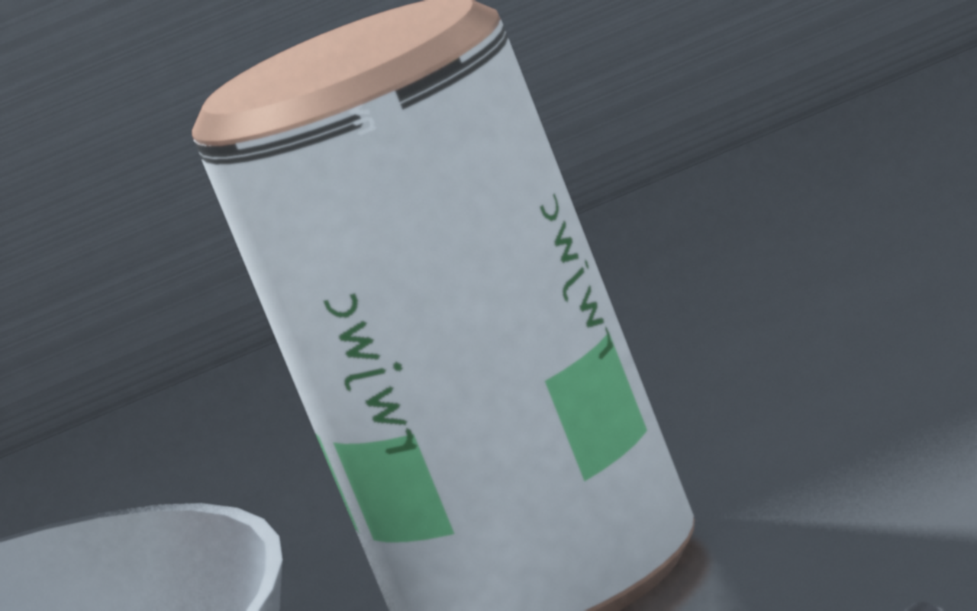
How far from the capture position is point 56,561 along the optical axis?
75.7 cm

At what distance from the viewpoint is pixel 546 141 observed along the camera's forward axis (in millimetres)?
715

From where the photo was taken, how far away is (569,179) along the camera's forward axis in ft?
3.428

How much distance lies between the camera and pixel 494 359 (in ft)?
2.284

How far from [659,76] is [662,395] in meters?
0.223

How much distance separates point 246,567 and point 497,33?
118 mm

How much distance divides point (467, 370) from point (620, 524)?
46mm

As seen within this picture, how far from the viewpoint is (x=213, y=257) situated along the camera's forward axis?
1.031m

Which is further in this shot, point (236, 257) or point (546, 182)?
point (236, 257)

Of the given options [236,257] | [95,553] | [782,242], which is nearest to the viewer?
[95,553]

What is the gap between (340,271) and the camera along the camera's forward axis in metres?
0.692

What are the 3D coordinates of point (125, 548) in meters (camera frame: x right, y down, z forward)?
(-0.076, 0.051, 0.747)

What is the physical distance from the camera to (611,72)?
104.1 centimetres

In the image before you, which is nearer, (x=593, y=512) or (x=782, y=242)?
(x=593, y=512)

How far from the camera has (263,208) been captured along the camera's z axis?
27.35 inches

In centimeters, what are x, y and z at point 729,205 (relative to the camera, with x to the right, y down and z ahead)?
(6.6, -2.8, 97.7)

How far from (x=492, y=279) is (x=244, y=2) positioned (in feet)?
1.120

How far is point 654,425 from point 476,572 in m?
0.050

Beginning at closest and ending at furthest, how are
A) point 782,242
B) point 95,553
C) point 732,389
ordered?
point 95,553 → point 732,389 → point 782,242

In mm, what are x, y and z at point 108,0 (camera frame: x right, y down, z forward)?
(-108, -87, 1011)

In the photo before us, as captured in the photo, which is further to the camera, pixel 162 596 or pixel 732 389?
pixel 732 389

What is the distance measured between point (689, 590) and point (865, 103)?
0.341 m

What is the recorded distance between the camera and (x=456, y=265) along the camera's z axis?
0.691m
